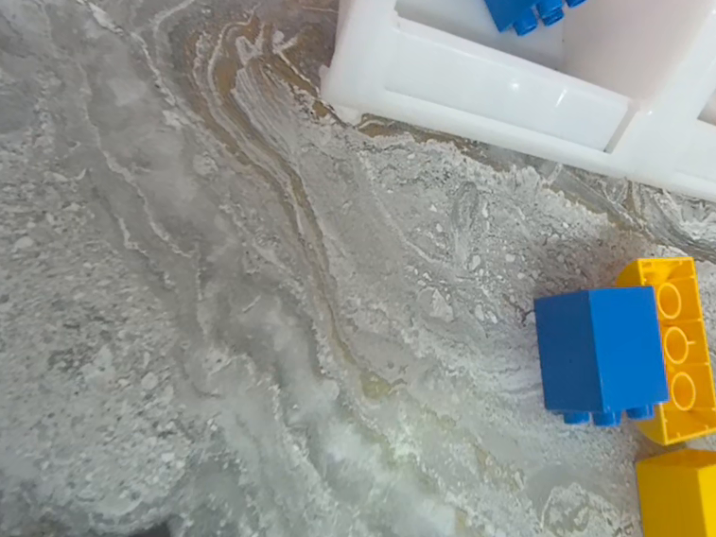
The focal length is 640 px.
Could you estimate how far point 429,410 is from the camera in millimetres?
215

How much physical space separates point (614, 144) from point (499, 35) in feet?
0.214

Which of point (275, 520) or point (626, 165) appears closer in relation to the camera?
point (275, 520)

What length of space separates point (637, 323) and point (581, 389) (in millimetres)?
29

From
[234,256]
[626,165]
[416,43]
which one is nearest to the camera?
[416,43]

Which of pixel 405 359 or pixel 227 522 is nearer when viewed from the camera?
pixel 227 522

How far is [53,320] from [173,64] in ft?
0.245

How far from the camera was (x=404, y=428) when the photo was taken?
21.2 centimetres

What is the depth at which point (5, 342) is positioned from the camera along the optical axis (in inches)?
7.01

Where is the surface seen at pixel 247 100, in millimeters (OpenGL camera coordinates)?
(-33, 50, -207)

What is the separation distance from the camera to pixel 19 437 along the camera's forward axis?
0.177 meters

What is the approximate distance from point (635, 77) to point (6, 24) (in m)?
0.193

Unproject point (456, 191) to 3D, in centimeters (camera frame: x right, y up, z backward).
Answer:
(3.7, 2.7, -23.0)

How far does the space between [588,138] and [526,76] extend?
36 mm

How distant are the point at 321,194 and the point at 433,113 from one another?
0.146 feet

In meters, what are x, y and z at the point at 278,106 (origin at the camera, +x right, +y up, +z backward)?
(-0.024, 0.050, -0.210)

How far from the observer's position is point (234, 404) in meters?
0.194

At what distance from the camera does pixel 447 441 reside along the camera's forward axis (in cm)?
21.6

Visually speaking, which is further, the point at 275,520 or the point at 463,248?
the point at 463,248

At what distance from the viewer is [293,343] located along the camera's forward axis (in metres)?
0.202

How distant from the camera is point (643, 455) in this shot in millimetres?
245

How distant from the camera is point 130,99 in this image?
0.195 metres

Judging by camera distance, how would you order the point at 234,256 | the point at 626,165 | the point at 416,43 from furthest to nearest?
the point at 626,165 > the point at 234,256 > the point at 416,43
